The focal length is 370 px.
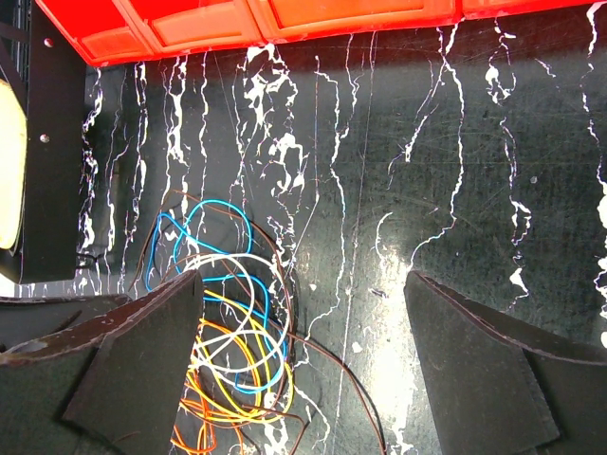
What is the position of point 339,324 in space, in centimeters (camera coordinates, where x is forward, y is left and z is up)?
(24.3, -2.1, -6.1)

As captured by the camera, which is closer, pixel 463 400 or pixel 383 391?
pixel 463 400

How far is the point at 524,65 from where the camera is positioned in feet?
0.593

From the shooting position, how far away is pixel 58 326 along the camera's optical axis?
242 mm

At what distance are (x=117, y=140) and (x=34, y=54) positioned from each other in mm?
104

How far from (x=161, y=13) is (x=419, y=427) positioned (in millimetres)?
344

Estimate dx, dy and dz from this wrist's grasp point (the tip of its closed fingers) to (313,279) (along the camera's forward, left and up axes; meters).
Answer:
(0.105, -0.006, -0.013)

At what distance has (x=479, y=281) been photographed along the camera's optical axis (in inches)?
7.62

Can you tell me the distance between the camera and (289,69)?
264mm

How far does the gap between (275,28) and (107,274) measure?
1.073 feet

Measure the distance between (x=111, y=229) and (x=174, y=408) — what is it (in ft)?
1.124

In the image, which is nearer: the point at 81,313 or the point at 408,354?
the point at 408,354

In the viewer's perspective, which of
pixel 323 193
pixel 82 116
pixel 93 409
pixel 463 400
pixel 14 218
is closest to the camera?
pixel 93 409

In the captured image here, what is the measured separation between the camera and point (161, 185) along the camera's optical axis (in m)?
0.352

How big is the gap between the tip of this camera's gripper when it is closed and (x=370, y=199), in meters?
0.098

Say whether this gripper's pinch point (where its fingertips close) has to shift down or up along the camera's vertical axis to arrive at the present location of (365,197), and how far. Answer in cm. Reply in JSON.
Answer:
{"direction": "up", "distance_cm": 4.0}

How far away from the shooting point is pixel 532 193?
18.0 cm

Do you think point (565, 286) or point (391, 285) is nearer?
point (565, 286)

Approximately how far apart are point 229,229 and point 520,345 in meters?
0.249

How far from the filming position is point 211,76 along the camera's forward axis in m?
0.312

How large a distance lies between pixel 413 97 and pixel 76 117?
36.1 centimetres

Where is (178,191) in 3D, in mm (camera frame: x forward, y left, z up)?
(337, 117, 37)

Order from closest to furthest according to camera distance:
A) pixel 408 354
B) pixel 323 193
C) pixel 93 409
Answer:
pixel 93 409
pixel 408 354
pixel 323 193

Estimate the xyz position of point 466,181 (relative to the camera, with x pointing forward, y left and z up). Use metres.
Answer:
(0.197, -0.085, 0.027)

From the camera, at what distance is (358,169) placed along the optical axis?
23.4 centimetres

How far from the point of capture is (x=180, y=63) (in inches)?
13.17

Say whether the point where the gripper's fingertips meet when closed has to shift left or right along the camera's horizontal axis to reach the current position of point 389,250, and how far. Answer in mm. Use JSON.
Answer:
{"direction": "right", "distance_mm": 51}
